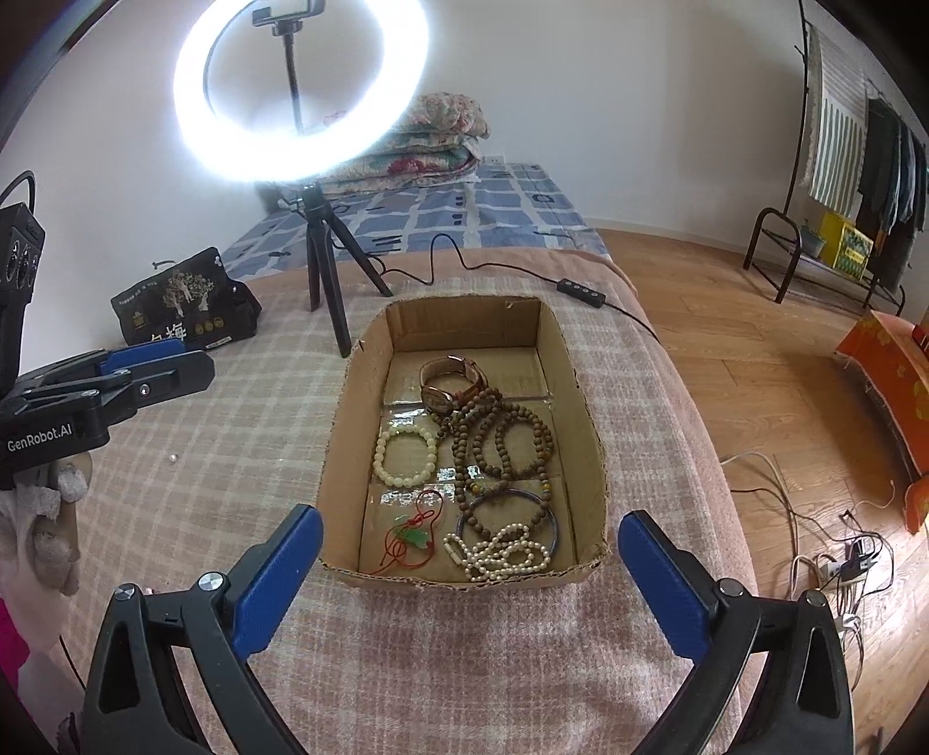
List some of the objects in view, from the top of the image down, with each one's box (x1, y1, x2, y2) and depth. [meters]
- black tripod: [273, 19, 393, 358], 0.344 m
- black plastic bag: [111, 247, 261, 349], 0.377 m
- cardboard box: [316, 296, 608, 590], 0.373 m
- brown wristwatch: [420, 355, 487, 416], 0.307 m
- brown wooden bead necklace: [438, 388, 554, 540], 0.314 m
- red string necklace: [371, 488, 444, 576], 0.238 m
- white pearl necklace: [444, 523, 551, 582], 0.221 m

